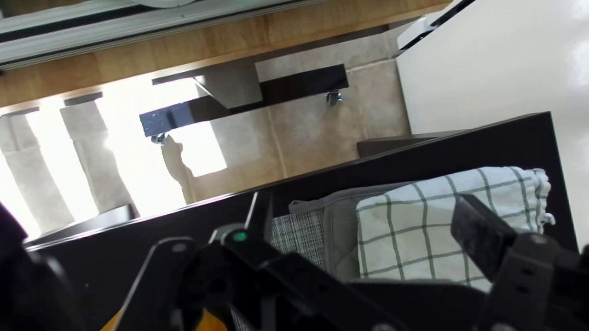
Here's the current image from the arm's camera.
Q: Could you check if the spot at pixel 520,188 is closer to the camera than 2.5 feet? Answer in JSON.
A: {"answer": true}
Q: Could you check if the spot at pixel 412,172 is closer to the camera than 0.62 feet? Answer in JSON.
A: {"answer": false}
Q: Could you check if the spot at pixel 74,141 is closer to the camera than 2 feet? Answer in JSON.
A: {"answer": false}
Q: Could you check if the spot at pixel 257,133 is closer to the camera than 3 feet? Answer in JSON.
A: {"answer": false}
Q: Could you check if the spot at pixel 299,149 is closer to the camera than 8.6 feet? Answer in JSON.
A: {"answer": true}
Q: Could you check if the spot at pixel 184,153 is closer to the camera than 6 feet? Answer in JSON.
A: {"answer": true}
Q: Compute the depth of the spot at pixel 86,251 in camera coordinates. Give it in feet. Answer in JSON.
A: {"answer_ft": 1.2}
